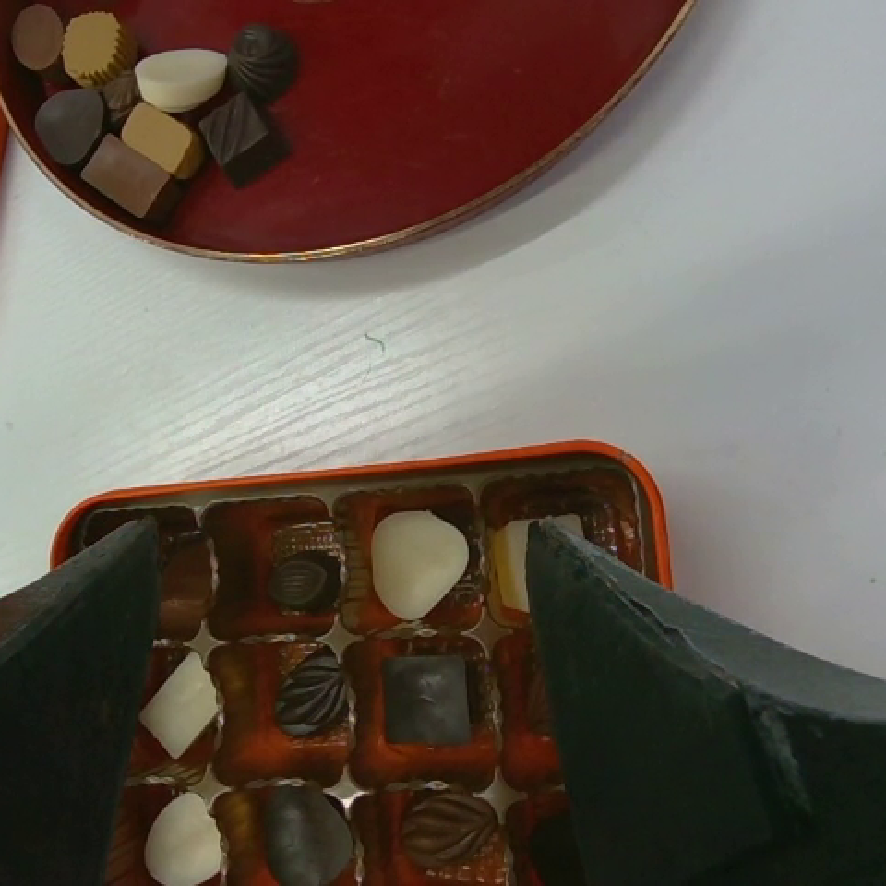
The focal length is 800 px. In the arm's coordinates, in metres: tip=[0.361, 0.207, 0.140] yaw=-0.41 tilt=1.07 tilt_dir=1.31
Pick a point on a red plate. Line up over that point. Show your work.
Red plate: pixel (453, 91)
Going straight down, the gripper lands at: (429, 551)
Error right in the image: about 0.008 m
Error up in the image: about 0.169 m
Image right, in the arm's axes = (cos(yaw), sin(yaw)) = (cos(-0.41), sin(-0.41)) = (0.917, -0.399)
Image up, in the arm's axes = (-sin(yaw), cos(yaw)) = (0.399, 0.917)
Move = error right * image right + error up * image up = 0.008 * (0.917, -0.399) + 0.169 * (0.399, 0.917) = (0.075, 0.152) m
New position = tip + move = (0.361, 0.207) + (0.075, 0.152) = (0.436, 0.359) m
Distance to move = sqrt(0.075^2 + 0.152^2) = 0.169 m
Lined up before moving (within 0.02 m)? 0.169 >= 0.02, so no
